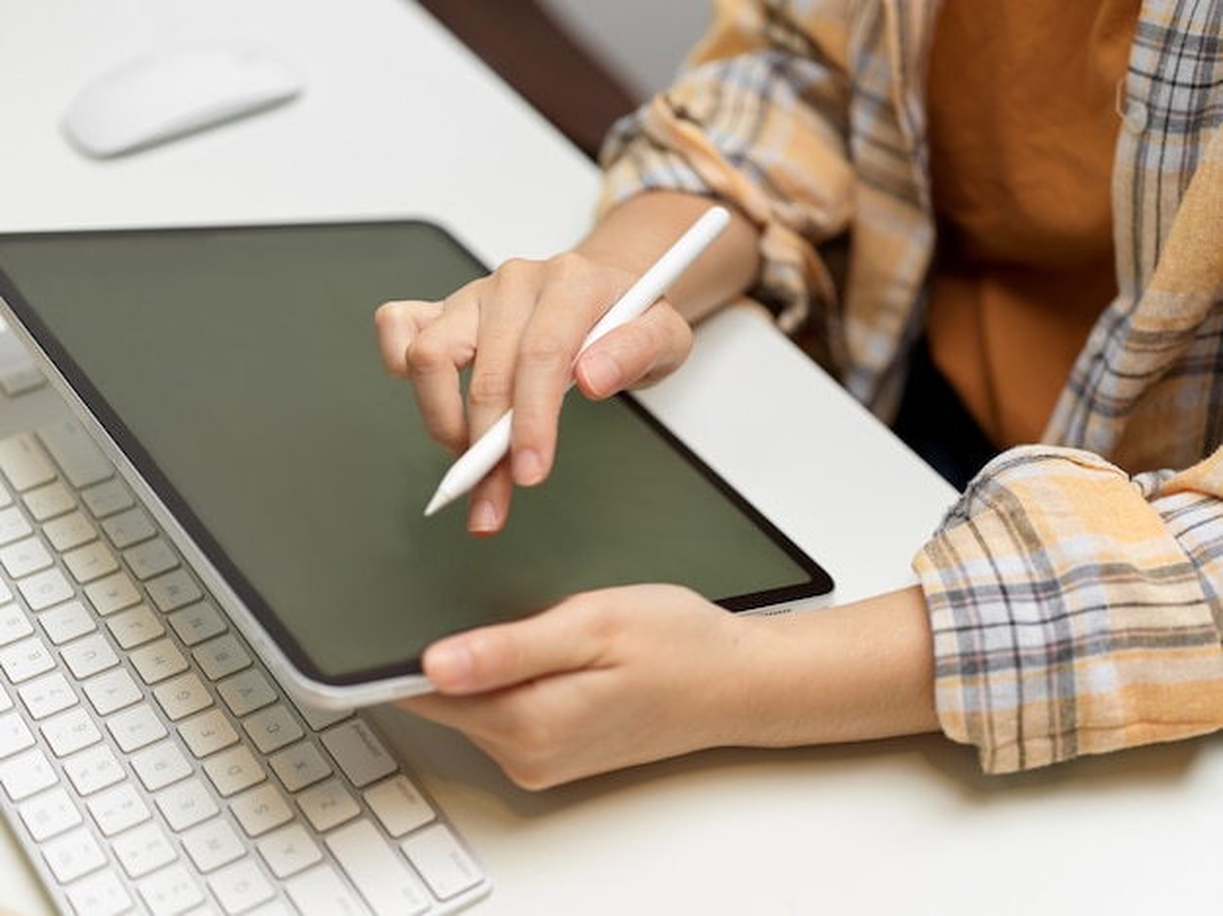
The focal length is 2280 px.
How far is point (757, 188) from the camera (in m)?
1.007
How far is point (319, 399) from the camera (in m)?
0.840
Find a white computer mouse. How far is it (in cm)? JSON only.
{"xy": [174, 96], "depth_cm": 104.1}
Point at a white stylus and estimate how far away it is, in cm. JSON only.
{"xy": [604, 325], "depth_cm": 81.6}
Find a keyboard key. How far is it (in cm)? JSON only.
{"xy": [442, 862], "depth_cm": 73.5}
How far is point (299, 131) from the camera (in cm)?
106.4
